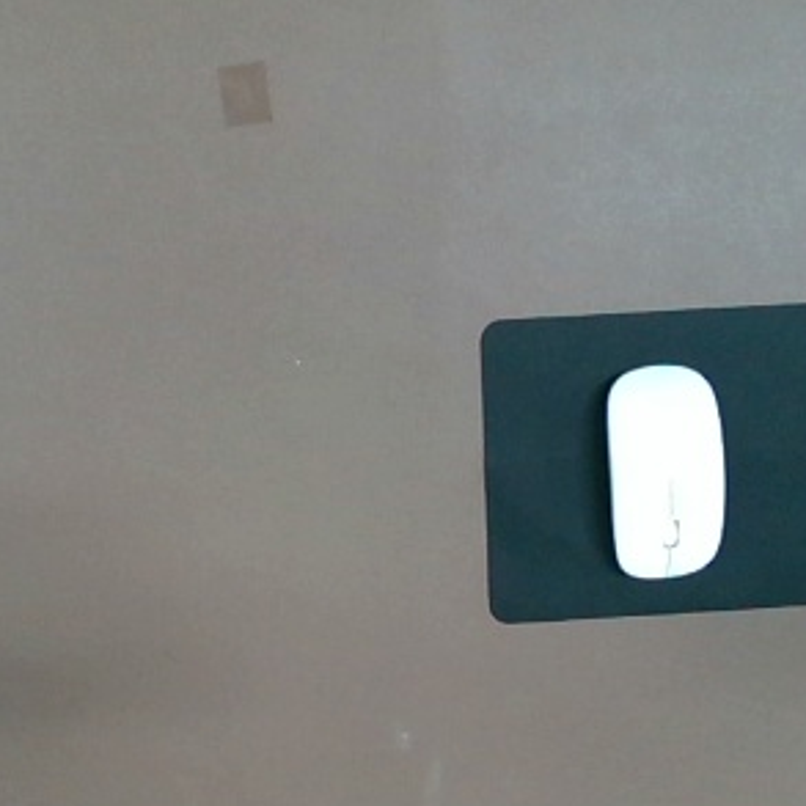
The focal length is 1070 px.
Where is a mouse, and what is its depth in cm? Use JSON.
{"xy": [667, 469], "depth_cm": 54.7}
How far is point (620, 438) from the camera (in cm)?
54.6
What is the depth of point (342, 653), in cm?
57.6
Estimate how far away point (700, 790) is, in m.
0.590
